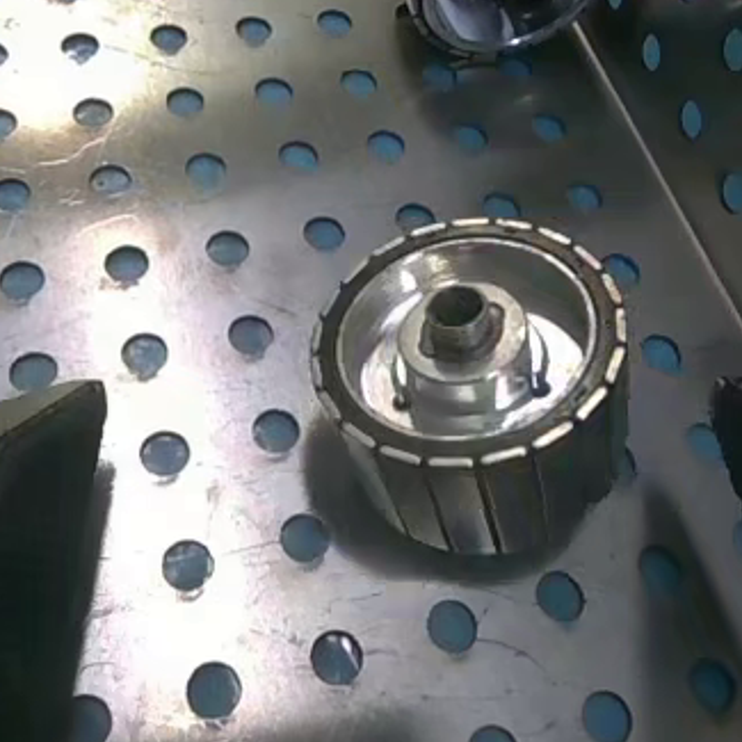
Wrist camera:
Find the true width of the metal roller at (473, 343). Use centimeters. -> 3.3 cm
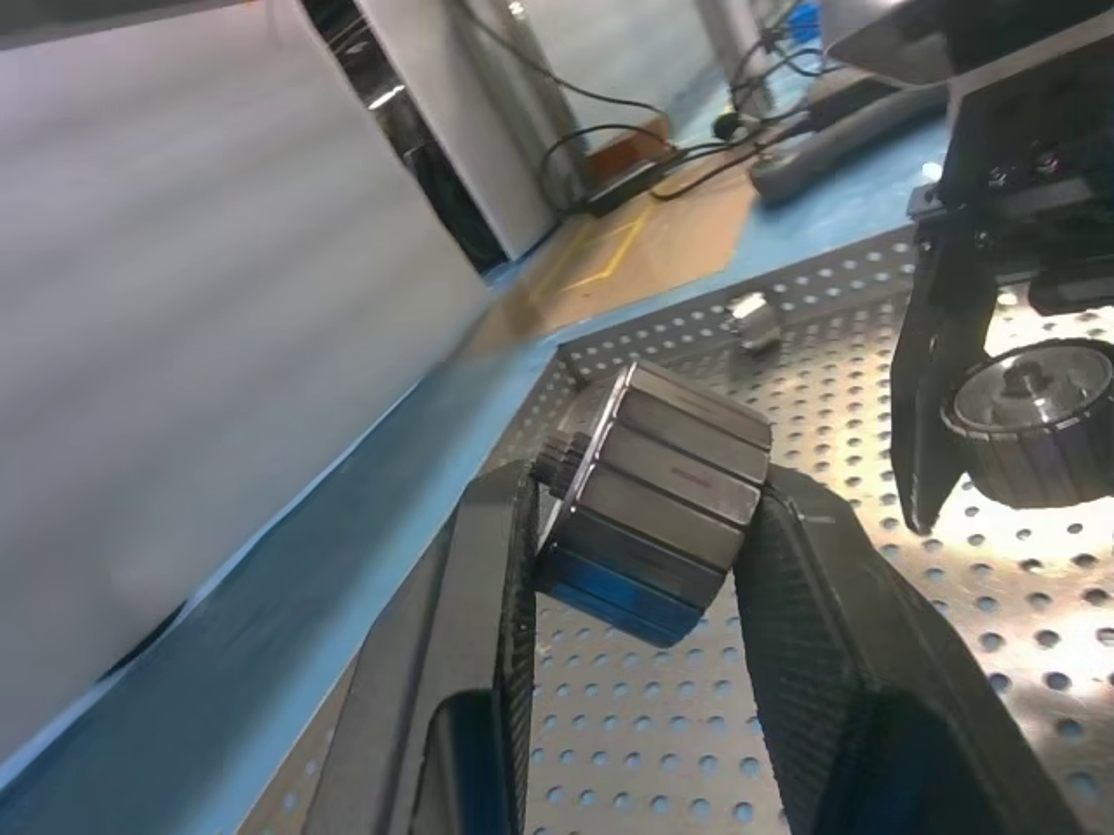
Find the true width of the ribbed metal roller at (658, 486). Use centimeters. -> 2.8 cm
